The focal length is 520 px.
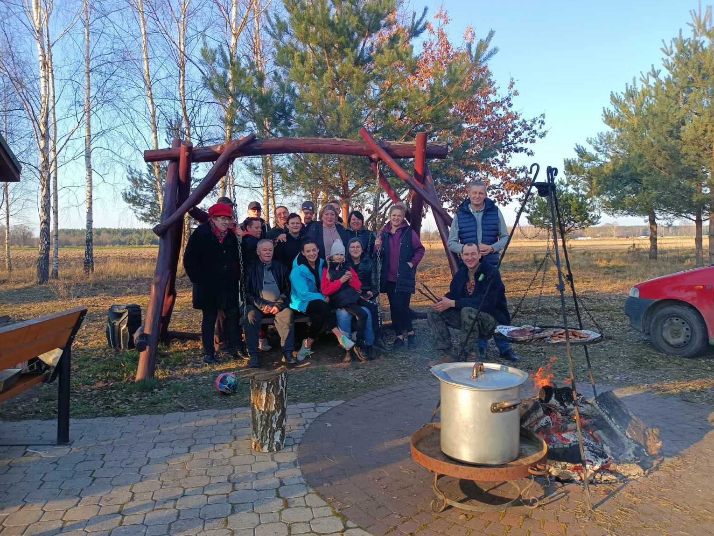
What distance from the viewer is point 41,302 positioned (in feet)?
37.9

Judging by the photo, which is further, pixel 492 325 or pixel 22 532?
pixel 492 325

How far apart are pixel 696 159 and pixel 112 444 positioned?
2179 cm

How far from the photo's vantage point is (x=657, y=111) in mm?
20921

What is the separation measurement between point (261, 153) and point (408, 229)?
91.3 inches

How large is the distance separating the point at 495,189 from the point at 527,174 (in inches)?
52.0

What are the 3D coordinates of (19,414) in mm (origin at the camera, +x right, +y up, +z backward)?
(-3245, -1410, -4984)

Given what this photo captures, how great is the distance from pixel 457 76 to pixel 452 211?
709 cm

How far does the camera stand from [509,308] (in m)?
10.5

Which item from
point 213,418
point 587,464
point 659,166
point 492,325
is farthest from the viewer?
point 659,166

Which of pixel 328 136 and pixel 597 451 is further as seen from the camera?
pixel 328 136

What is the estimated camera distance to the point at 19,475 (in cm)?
371

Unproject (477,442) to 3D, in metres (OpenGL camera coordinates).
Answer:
(0.74, -1.08, -3.21)

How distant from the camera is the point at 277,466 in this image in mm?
3903

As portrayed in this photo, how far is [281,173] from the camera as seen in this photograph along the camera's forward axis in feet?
43.9

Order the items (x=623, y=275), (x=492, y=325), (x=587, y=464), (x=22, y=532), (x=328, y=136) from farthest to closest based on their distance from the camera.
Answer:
(x=623, y=275) > (x=328, y=136) > (x=492, y=325) > (x=587, y=464) > (x=22, y=532)

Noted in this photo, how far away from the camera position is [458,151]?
1356cm

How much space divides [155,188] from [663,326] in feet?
52.9

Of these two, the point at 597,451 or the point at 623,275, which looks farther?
the point at 623,275

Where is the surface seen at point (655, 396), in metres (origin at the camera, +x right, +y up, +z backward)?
(3.17, -1.36, -5.50)

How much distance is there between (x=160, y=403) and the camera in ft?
17.7

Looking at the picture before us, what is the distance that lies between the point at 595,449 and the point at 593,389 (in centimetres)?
137

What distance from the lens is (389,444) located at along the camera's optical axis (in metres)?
4.27
